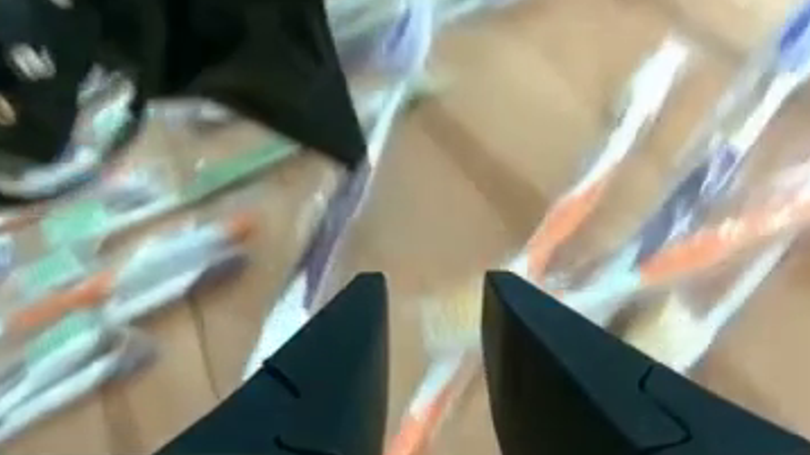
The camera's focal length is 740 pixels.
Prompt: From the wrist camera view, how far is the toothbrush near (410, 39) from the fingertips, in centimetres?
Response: About 25.3 cm straight-line.

